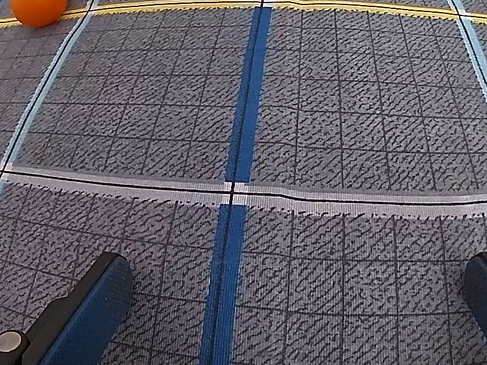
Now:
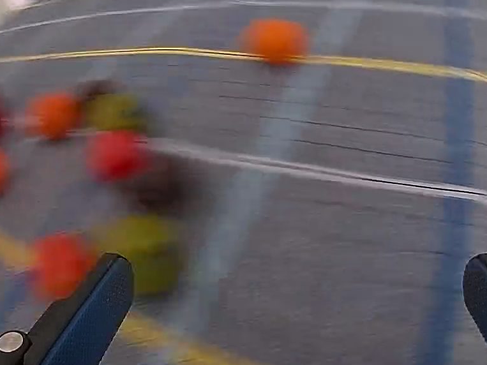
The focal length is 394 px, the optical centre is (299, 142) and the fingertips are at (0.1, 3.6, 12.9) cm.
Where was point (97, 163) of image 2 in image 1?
out of view
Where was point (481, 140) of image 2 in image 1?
[289, 102]
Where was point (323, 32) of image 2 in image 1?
out of view
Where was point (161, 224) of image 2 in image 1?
out of view
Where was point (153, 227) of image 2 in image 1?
out of view
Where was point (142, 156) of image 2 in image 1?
out of view
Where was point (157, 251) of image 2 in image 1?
out of view
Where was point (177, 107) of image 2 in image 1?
out of view
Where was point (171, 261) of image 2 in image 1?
out of view
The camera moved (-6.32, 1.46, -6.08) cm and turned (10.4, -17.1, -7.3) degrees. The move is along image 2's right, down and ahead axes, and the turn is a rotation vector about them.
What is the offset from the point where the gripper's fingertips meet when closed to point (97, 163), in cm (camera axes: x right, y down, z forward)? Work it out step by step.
Match in image 1: out of view, so can't triangulate
Estimated depth: about 20.8 cm
Right of the camera: about -11.7 cm
Down from the camera: about 1.2 cm
From the fingertips = (right, down, depth) - fingertips = (-11.7, 1.2, 20.8) - (0.1, 3.6, 12.9) = (-11.8, -2.4, 7.9) cm
Between the fingers? no
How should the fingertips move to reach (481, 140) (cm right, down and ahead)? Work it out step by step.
Match in image 1: (289, 102)
Lens distortion: too large to triangulate
Estimated depth: about 20.4 cm
Right of the camera: about 10.2 cm
Down from the camera: about -0.1 cm
From the fingertips = (right, down, depth) - fingertips = (10.2, -0.1, 20.4) - (0.1, 3.6, 12.9) = (10.1, -3.7, 7.5) cm
Between the fingers? no
